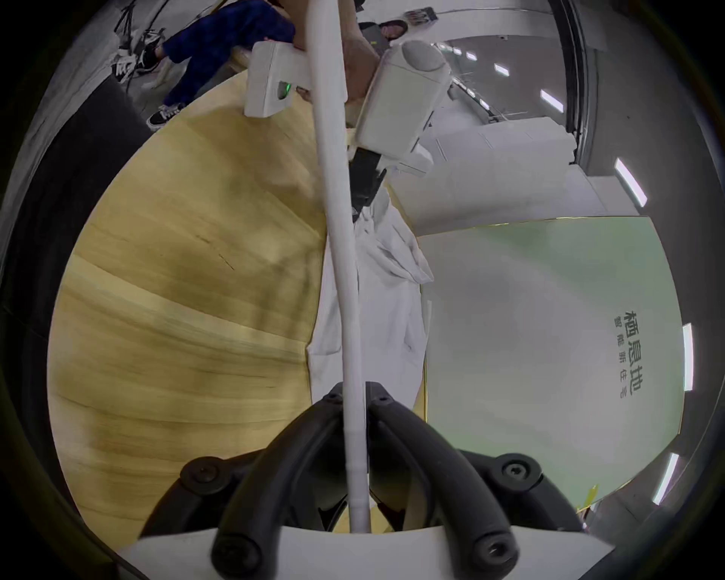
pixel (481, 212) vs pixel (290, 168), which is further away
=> Pixel (481, 212).
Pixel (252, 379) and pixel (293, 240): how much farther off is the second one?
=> 6.9 cm.
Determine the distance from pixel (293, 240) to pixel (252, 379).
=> 14.3 cm.
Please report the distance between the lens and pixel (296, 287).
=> 21.3 cm.
